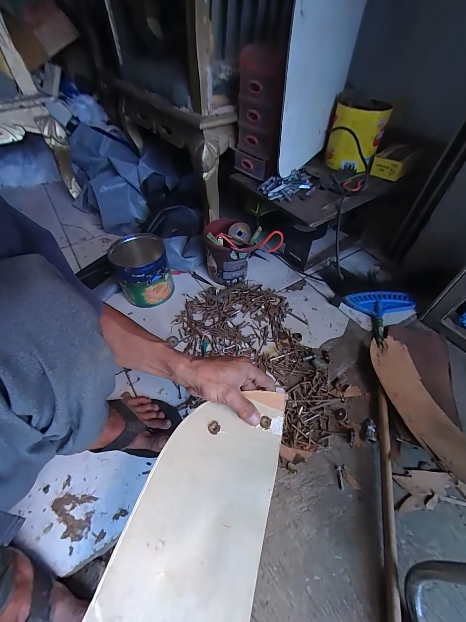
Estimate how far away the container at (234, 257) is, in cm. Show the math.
Edge pixels: (228, 219), (228, 286)
Real size: about 20.7 cm
Size in pixels = 286 - 219 = 67 px
Focal length: about 260 px
Depth = focal length * real size / size in pixels = 260 * 20.7 / 67 = 80.3 cm
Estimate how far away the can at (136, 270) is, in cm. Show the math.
Edge pixels: (131, 235), (154, 306)
Real size: about 21.5 cm
Size in pixels = sqrt((154 - 131)^2 + (306 - 235)^2) = 75 px
Depth = focal length * real size / size in pixels = 260 * 21.5 / 75 = 74.5 cm
